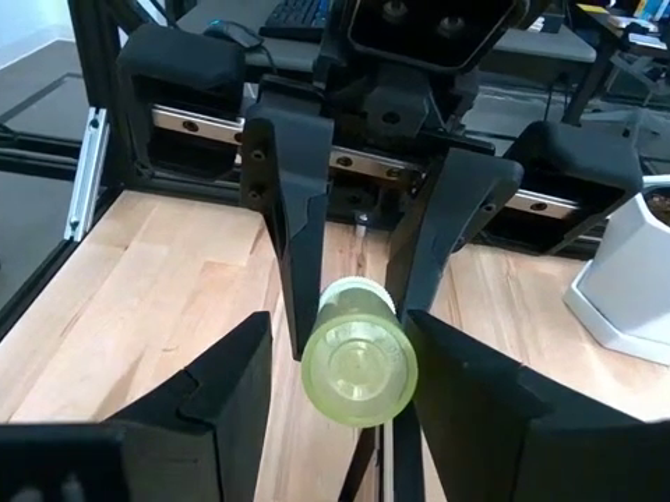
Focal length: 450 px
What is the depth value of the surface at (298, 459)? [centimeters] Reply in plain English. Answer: Measured from the camera, the surface at (298, 459) is 33.8 centimeters away.
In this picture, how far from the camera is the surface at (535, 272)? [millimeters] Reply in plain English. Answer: The surface at (535, 272) is at a depth of 548 millimeters.
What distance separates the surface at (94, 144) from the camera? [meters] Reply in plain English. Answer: From the lens, the surface at (94, 144) is about 0.504 meters away.
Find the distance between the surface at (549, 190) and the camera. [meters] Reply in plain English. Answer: The z-distance from the camera to the surface at (549, 190) is 0.169 meters.
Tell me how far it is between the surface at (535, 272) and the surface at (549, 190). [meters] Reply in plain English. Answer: The real-world distance between the surface at (535, 272) and the surface at (549, 190) is approximately 0.413 meters.
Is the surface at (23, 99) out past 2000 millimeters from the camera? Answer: yes
